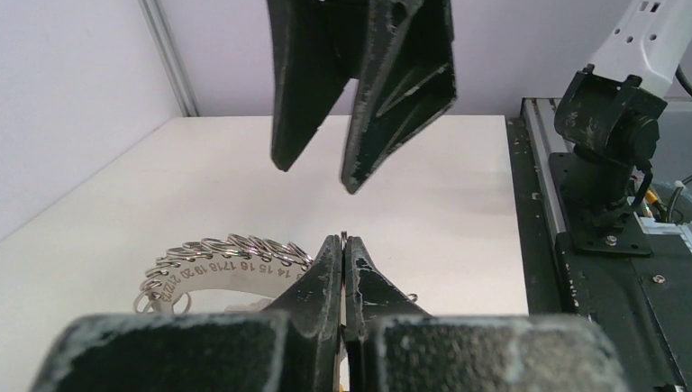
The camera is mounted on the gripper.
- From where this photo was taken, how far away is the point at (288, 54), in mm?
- Around 198mm.
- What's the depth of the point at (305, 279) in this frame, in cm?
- 9.9cm.
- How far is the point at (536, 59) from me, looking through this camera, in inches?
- 26.6in from the camera.
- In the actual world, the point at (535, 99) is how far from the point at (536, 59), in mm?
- It comes to 71mm.
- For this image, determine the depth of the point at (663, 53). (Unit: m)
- 0.346m.
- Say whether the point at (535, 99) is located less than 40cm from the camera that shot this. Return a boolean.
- False
